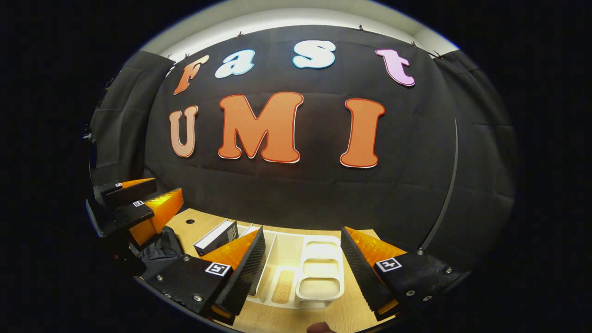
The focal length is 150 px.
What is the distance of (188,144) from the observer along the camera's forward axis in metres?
0.591

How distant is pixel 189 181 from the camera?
66.7 cm

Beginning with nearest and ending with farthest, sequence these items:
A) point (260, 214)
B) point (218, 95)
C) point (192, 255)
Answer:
point (192, 255)
point (218, 95)
point (260, 214)

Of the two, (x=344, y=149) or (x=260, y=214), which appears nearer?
(x=344, y=149)

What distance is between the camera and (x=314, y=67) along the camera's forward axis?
1.384 feet

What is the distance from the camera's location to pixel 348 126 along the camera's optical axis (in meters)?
0.464

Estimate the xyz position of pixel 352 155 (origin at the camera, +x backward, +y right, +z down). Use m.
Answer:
(-0.493, 0.196, -0.063)

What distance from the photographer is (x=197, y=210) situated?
0.737m

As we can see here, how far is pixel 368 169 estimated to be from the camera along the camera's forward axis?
1.658ft

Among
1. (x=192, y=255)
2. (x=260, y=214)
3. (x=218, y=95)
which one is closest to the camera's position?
(x=192, y=255)

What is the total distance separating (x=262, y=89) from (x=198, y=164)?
502mm

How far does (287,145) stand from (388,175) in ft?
1.349

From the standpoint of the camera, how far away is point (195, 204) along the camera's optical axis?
0.719 m

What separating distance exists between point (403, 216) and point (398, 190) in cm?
17.6

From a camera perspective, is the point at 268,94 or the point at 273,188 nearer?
the point at 268,94

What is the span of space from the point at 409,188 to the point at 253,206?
27.84 inches

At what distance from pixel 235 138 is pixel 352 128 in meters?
0.438

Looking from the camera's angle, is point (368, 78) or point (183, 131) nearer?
point (368, 78)

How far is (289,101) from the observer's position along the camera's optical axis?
0.464 m

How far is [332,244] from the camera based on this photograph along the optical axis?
32.0 cm

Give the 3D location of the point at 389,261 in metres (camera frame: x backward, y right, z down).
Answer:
(-0.064, 0.060, 0.066)

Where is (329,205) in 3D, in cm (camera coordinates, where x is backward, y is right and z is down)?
(-58.4, 13.3, 16.0)

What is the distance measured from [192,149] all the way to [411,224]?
1.194 m
